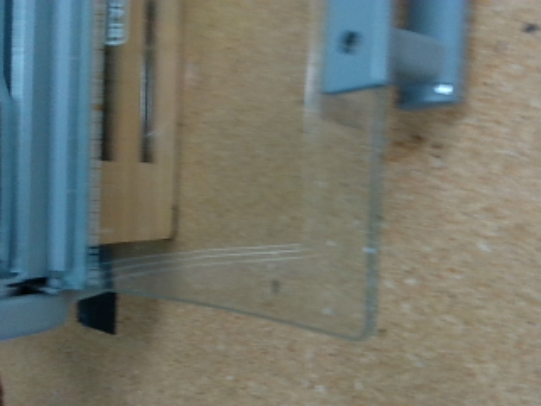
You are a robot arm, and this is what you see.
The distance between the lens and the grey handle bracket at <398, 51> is 152 mm.
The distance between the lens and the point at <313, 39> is 238 mm.
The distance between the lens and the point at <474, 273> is 188 mm.
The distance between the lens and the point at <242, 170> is 269 mm.
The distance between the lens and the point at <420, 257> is 202 mm.
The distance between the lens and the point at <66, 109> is 247 mm.
